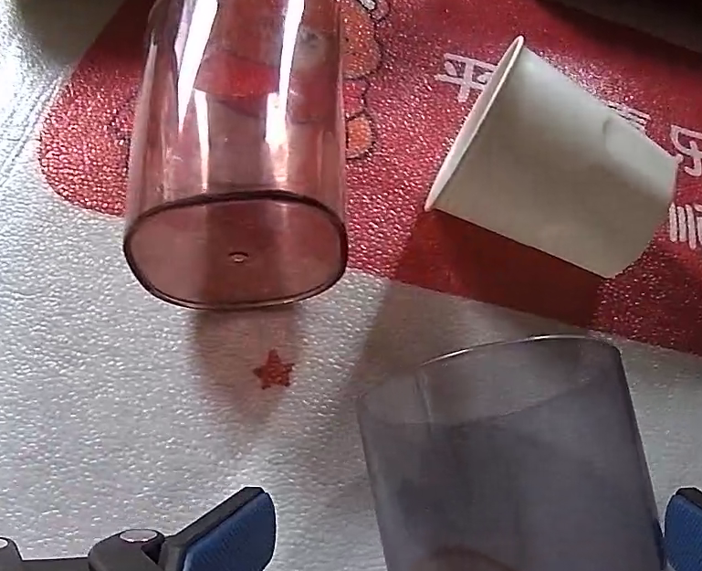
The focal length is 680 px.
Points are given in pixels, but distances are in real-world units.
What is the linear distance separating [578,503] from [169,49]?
6.31 inches

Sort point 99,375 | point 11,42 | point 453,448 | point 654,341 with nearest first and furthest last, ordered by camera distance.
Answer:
point 453,448, point 99,375, point 654,341, point 11,42

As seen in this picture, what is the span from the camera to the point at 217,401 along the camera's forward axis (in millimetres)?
197

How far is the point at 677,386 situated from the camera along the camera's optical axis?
212 millimetres

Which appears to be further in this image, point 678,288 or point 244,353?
point 678,288

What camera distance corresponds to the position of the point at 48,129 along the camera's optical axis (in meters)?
0.239

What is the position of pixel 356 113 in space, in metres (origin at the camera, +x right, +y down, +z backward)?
(0.001, -0.065, -0.254)

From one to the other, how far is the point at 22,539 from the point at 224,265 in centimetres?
9.9

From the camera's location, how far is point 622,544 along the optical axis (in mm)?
121

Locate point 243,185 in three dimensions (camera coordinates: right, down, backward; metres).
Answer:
(-0.026, -0.024, -0.161)

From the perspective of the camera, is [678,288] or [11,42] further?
[11,42]

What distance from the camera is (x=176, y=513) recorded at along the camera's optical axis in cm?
17.9

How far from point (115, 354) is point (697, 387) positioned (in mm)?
193

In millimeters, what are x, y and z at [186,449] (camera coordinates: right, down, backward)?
(-48, 46, -189)

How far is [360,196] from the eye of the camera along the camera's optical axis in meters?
0.236

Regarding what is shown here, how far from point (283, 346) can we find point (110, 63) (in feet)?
0.473

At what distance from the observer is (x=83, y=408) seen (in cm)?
19.1

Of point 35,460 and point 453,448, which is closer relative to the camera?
point 453,448

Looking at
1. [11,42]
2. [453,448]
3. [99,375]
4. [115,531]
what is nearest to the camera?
[453,448]

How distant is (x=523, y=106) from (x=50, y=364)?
0.525ft

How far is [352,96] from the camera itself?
0.259 metres

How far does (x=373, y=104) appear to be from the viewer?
0.258 meters

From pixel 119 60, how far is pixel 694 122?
25.1 cm
